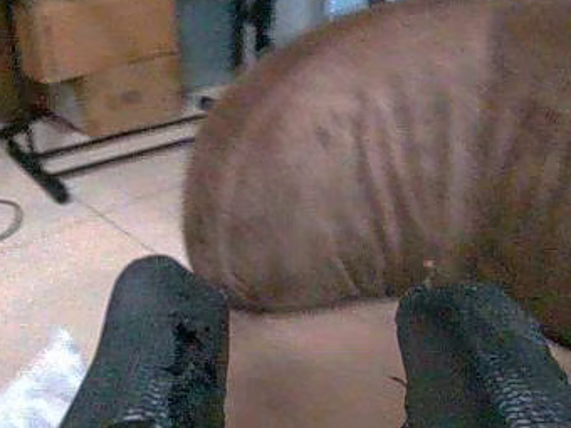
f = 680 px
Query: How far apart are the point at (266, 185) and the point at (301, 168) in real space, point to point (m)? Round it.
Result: 0.04 metres
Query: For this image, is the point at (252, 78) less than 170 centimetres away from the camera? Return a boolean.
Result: true
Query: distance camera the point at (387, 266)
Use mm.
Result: 805 millimetres
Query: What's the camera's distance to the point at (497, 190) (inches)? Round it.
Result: 30 inches
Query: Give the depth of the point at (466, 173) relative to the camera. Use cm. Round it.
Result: 77 centimetres
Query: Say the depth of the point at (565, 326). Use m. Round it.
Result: 0.75 metres
